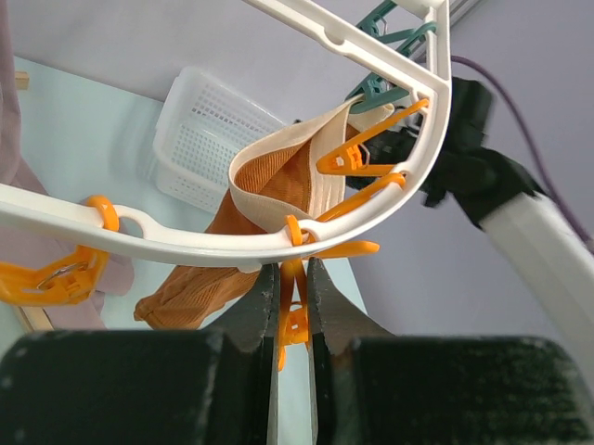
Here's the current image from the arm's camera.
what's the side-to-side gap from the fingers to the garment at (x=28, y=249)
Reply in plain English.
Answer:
The sideways correction needed to align the end effector with the garment at (x=28, y=249) is 27.3 centimetres left.
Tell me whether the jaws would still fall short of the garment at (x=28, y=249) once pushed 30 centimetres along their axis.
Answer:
Nope.
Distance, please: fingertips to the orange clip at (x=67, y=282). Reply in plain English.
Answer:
Distance from the fingertips to the orange clip at (x=67, y=282): 8.3 centimetres.
